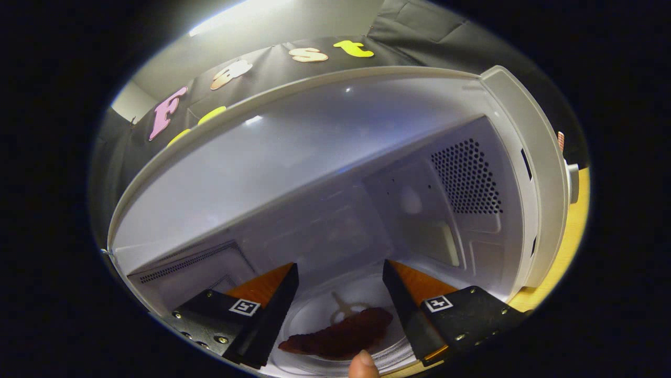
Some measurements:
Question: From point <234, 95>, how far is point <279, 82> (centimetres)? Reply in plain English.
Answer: That's roughly 18.3 cm.

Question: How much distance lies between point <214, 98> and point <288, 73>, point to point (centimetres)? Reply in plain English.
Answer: Somewhere around 32.6 cm.

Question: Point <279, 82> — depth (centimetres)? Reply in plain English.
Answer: 47.5 cm, roughly.

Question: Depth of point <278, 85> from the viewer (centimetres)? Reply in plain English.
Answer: 47.2 cm, roughly.

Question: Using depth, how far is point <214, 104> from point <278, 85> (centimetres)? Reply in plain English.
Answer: Roughly 26.6 cm in a straight line.

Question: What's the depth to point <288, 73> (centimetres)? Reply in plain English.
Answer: I'd estimate 49.3 cm.

